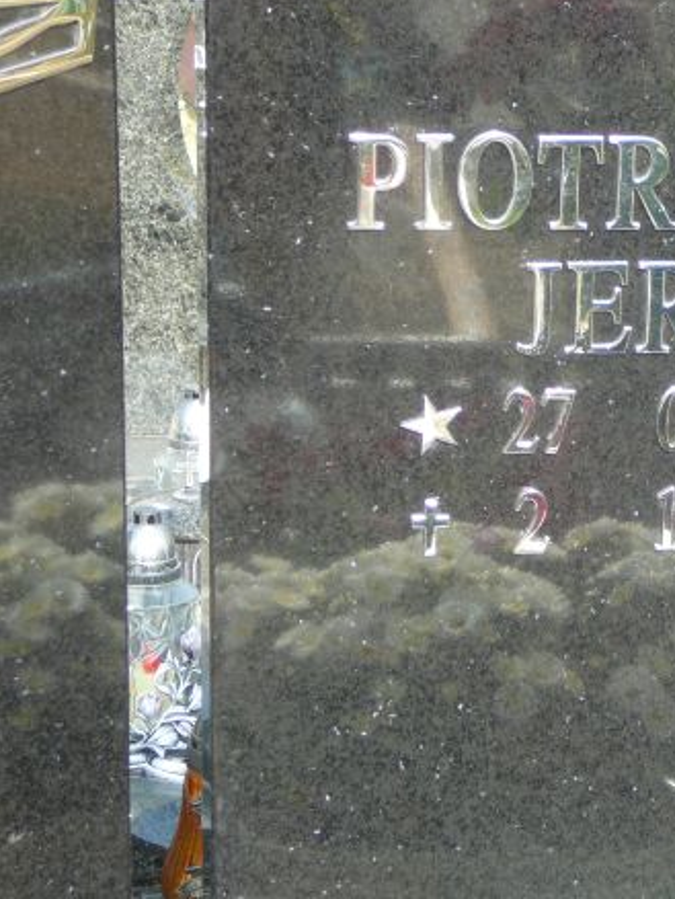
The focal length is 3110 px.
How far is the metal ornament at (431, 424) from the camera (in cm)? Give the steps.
Edge pixels: (401, 427), (462, 407)
Real size ~ 4.1 cm
Apparent size = sqrt((462 - 401)**2 + (427 - 407)**2) = 64 px
Distance from the camera = focal length * real size / apparent size = 3110 * 4.1 / 64 = 199.2 cm
